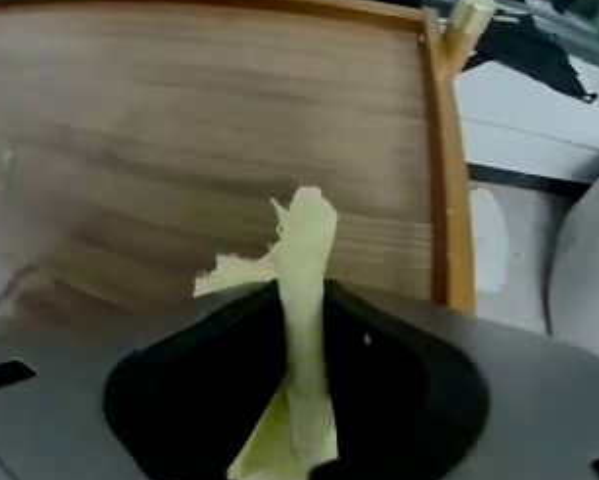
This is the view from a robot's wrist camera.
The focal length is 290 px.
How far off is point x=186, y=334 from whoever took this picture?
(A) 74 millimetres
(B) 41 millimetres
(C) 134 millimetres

(A)

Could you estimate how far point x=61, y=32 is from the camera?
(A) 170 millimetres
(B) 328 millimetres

(A)

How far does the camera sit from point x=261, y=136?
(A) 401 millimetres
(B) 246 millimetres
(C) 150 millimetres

(C)

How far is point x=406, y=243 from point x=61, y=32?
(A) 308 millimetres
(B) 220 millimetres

(A)

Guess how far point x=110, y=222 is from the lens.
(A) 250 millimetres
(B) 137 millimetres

(B)

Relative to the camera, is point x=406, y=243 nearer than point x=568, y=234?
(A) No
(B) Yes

(B)

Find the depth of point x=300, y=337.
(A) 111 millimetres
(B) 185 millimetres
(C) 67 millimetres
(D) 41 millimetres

(A)

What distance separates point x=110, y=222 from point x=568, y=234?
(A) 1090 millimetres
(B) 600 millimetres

(A)

